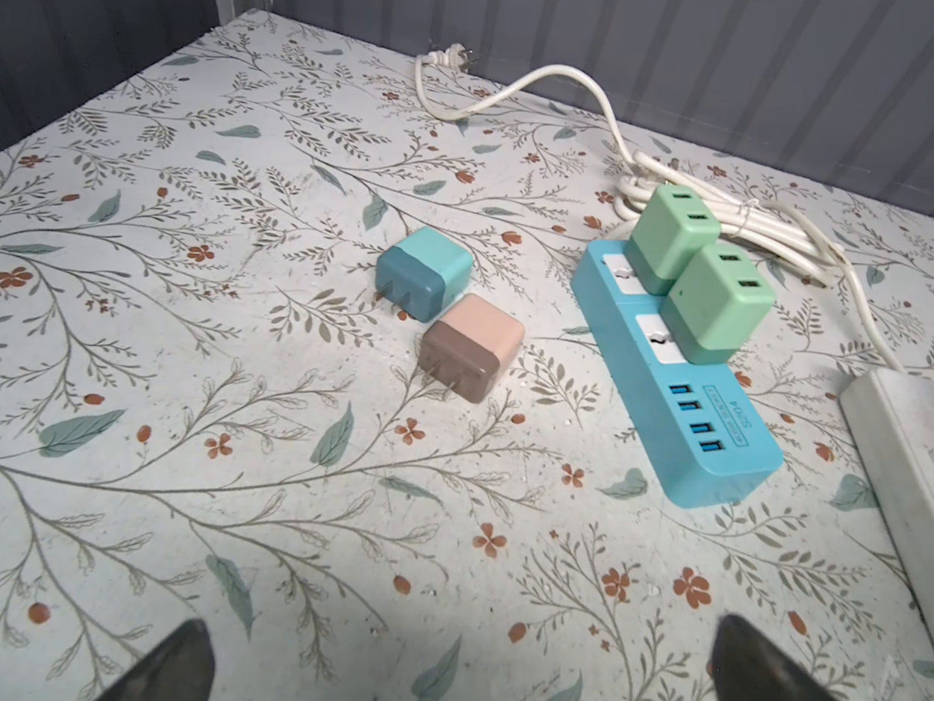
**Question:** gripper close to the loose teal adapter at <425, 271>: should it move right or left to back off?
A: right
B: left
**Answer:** A

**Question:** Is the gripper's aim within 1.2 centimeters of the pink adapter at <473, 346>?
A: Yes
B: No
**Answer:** B

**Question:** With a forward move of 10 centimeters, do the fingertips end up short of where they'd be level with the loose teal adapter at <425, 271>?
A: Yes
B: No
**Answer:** A

